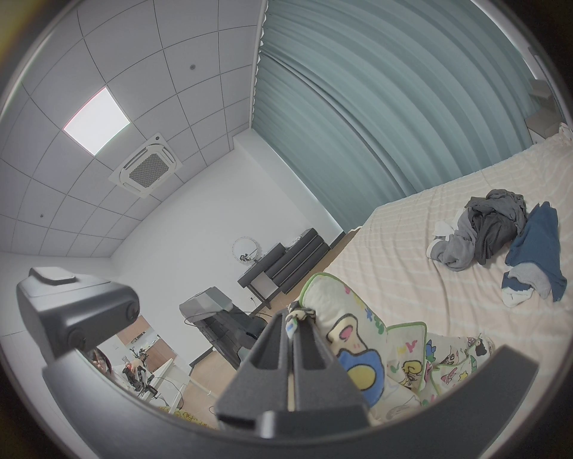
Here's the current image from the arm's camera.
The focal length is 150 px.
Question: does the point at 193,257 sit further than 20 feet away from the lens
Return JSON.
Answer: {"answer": false}

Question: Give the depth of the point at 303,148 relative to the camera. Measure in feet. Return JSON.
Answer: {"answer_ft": 7.2}

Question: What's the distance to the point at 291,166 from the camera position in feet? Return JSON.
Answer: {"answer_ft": 9.2}

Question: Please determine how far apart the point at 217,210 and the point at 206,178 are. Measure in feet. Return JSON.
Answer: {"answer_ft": 2.4}

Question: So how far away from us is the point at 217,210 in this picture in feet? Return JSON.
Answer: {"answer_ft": 9.2}

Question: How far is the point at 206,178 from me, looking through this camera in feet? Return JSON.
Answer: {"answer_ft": 9.3}

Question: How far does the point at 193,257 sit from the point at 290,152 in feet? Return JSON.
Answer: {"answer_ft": 8.6}

